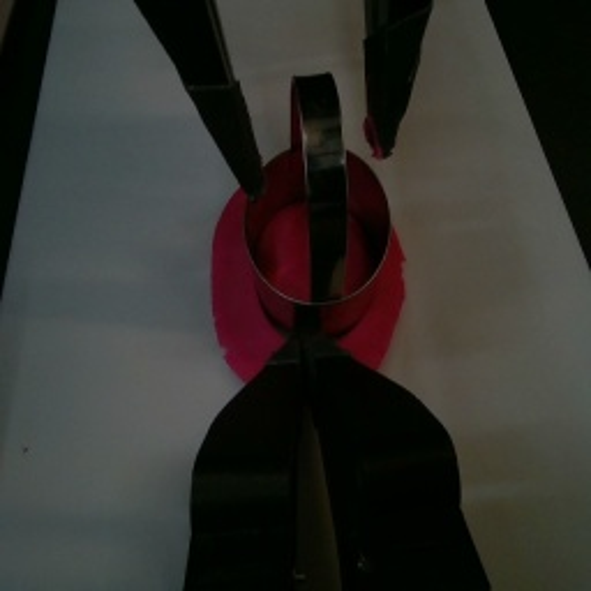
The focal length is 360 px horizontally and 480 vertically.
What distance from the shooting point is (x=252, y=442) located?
77 millimetres

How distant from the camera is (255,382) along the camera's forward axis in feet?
0.340

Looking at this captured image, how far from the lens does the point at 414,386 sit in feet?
0.486

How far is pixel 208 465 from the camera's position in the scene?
72 millimetres

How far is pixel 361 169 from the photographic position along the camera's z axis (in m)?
0.129

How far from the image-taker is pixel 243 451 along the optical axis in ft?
0.245
